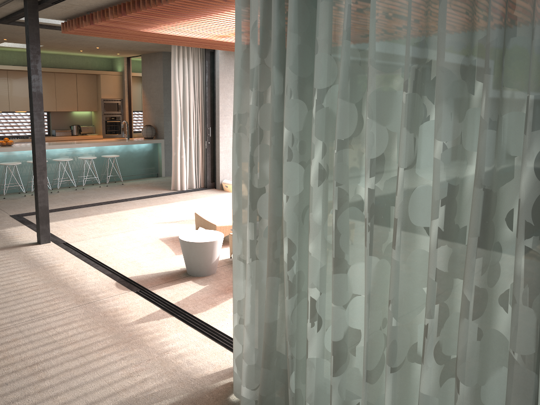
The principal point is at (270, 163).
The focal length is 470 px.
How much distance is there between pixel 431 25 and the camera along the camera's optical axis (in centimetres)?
182

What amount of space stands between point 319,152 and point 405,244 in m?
0.57

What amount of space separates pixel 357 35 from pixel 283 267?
1.23 meters

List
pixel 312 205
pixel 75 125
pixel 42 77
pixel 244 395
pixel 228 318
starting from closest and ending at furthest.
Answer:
pixel 312 205 → pixel 244 395 → pixel 228 318 → pixel 42 77 → pixel 75 125

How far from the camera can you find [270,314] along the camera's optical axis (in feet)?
8.17

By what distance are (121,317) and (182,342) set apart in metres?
0.70

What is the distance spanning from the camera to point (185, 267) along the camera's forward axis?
5079mm

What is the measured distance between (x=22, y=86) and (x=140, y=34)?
5.61m

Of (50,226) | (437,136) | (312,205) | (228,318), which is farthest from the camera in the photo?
(50,226)

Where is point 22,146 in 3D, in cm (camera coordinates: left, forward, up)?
(477, 899, 32)

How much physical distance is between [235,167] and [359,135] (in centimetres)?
79

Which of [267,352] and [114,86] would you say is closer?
[267,352]

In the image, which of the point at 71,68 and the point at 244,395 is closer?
the point at 244,395

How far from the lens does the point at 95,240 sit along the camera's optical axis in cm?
607

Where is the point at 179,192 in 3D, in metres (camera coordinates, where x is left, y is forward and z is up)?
(1.80, 9.22, -0.58)

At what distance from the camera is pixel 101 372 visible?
120 inches

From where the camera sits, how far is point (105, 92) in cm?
1210

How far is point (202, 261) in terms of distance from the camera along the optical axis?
4.76m

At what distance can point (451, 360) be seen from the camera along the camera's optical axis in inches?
73.6

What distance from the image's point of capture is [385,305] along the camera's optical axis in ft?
6.81

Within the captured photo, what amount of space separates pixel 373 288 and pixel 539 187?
2.57ft

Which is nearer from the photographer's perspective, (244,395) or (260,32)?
(260,32)

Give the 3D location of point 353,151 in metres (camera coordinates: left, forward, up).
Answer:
(-0.37, 2.08, 0.05)
